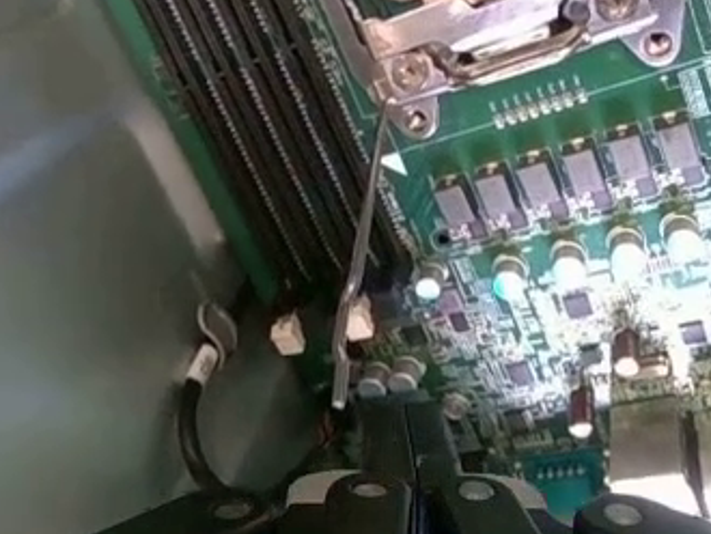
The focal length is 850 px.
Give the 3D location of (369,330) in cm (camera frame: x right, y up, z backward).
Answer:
(0.3, -1.6, -21.4)

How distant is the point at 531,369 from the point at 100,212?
119 millimetres

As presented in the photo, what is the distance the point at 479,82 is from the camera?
18.7cm

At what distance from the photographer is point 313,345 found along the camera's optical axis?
24.4cm

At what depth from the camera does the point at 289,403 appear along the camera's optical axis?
247 mm

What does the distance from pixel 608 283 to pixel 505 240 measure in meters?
0.03

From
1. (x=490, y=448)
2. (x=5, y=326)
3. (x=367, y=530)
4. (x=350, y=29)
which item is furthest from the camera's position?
(x=490, y=448)

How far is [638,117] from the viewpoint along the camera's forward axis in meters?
0.19

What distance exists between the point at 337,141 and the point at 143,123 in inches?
2.05

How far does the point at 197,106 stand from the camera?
214 mm

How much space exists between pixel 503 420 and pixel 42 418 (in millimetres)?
127

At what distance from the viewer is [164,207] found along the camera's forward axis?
22.2 cm

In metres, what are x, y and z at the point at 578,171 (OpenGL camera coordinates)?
(0.051, 0.022, -0.192)

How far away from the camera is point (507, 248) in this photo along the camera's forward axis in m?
0.21

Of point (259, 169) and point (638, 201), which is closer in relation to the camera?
point (638, 201)

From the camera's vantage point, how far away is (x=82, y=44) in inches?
7.89

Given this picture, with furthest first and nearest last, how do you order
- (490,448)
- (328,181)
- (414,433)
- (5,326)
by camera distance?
(490,448)
(328,181)
(5,326)
(414,433)

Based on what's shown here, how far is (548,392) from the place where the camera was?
23.4 centimetres

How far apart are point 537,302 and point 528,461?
5.3 centimetres

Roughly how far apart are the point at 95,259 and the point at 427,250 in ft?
0.27

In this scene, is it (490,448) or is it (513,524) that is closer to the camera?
(513,524)

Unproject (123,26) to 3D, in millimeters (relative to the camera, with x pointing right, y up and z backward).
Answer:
(-58, 61, -208)

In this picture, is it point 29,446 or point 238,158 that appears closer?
point 29,446
